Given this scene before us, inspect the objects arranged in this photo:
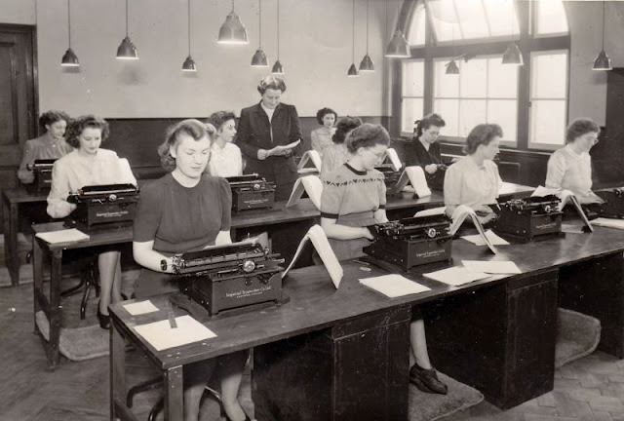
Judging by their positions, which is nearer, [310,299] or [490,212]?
[310,299]

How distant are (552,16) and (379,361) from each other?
6.83 meters

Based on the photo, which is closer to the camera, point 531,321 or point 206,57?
point 531,321

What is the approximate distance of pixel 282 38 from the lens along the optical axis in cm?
1017

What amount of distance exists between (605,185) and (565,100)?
1.29m

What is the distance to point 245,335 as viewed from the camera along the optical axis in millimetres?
2451

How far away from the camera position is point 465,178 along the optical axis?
15.4ft

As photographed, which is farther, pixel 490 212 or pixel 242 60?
pixel 242 60

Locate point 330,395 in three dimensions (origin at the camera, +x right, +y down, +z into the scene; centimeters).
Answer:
(8, 77, 279)

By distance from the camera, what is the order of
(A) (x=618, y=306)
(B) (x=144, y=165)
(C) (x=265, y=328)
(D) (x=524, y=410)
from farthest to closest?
(B) (x=144, y=165)
(A) (x=618, y=306)
(D) (x=524, y=410)
(C) (x=265, y=328)

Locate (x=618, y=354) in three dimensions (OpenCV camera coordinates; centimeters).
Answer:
(197, 93, 429)

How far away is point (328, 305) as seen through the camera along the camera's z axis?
9.27ft

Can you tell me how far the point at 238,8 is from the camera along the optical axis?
9.77m

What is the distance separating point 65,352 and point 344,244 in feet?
6.22

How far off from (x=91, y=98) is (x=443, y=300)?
6.48 metres

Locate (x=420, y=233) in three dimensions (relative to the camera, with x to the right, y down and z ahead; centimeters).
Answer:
(55, 12, 337)

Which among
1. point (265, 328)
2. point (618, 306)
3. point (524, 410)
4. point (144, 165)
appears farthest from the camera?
point (144, 165)

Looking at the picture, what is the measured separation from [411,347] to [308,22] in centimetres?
769

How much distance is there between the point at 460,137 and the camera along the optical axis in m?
9.82

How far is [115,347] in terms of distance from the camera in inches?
108

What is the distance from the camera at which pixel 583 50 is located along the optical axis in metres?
7.92

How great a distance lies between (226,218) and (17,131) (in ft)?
19.5

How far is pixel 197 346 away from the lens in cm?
234
